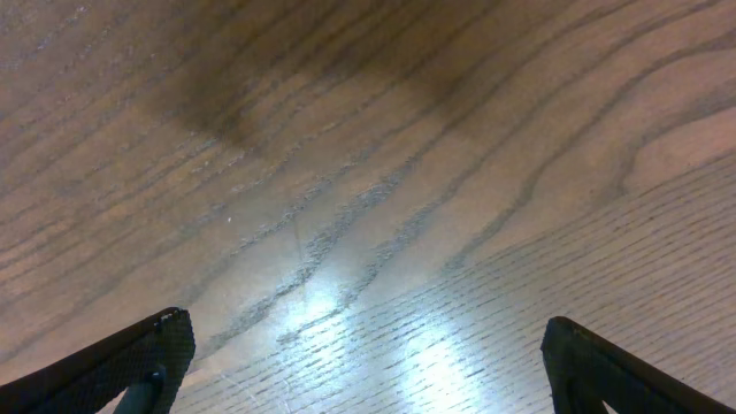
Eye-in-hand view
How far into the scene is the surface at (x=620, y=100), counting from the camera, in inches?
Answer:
around 5.5 inches
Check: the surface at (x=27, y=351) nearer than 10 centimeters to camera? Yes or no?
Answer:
no
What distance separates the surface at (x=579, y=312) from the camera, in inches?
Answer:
around 6.4 inches
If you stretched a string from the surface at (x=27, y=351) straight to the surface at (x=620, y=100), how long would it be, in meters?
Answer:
around 0.269 meters
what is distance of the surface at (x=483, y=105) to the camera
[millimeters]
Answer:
around 139 millimeters
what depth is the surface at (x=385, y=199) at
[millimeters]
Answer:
around 149 millimeters
